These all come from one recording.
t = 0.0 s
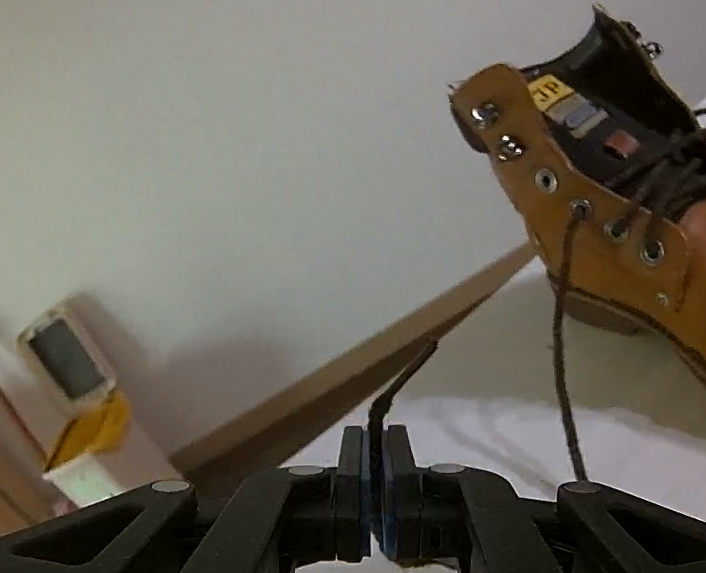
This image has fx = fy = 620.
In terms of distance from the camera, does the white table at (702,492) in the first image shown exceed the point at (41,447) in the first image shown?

No

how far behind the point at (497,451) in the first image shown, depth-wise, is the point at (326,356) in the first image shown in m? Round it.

1.5 m

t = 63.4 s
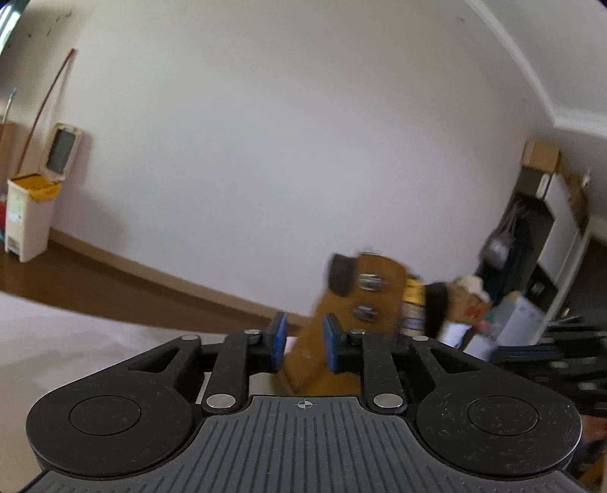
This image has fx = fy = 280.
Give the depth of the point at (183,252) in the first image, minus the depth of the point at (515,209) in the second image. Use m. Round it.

-0.4 m

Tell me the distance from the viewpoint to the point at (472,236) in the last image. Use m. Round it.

2.0 m

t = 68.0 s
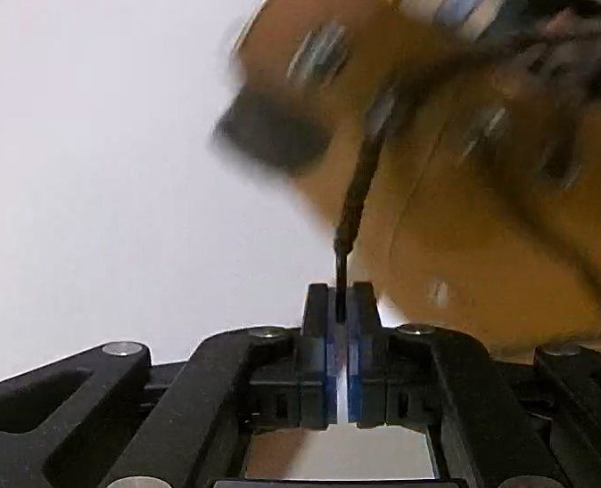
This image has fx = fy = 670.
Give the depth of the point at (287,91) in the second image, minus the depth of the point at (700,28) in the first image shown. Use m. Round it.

-0.3 m

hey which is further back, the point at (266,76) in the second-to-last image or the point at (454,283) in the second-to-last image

The point at (454,283) in the second-to-last image

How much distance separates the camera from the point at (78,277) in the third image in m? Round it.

1.4 m

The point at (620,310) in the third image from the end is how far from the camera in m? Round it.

0.3 m

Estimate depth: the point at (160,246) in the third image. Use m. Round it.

1.5 m

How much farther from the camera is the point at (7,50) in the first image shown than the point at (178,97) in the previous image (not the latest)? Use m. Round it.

0.2 m

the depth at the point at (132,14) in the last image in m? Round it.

1.5 m

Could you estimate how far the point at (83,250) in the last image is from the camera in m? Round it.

1.4 m

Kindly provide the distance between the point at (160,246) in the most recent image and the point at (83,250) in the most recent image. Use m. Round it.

0.2 m

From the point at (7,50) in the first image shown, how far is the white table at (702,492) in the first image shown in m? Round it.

1.7 m

